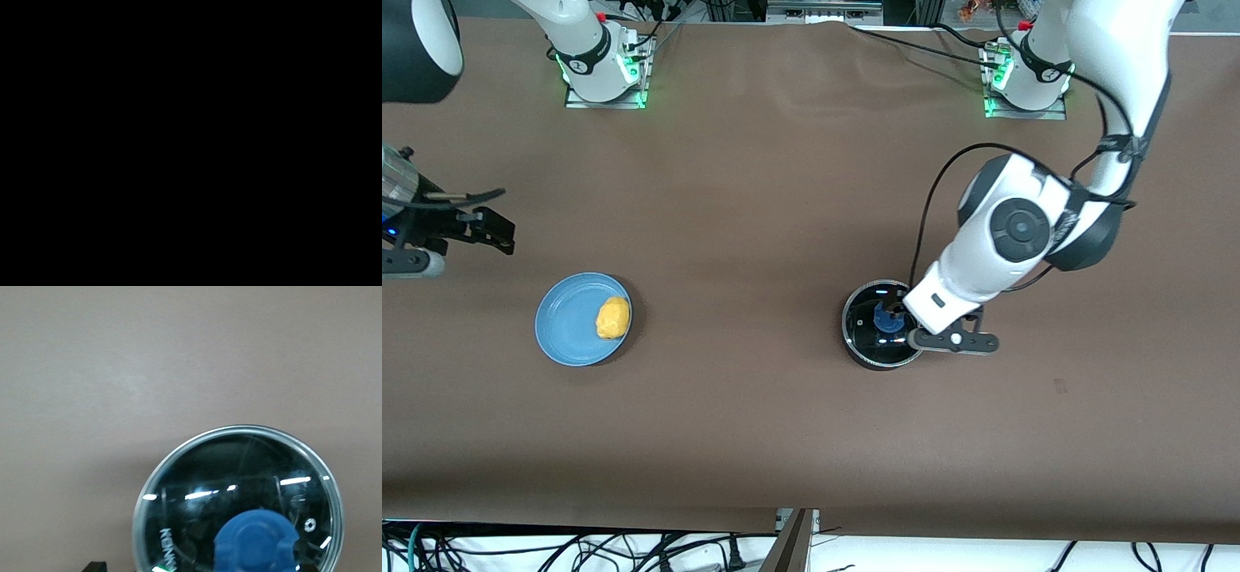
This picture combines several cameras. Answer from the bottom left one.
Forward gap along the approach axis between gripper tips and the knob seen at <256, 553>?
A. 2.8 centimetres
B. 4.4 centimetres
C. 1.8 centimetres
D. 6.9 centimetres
B
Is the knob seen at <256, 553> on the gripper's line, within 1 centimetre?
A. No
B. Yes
A
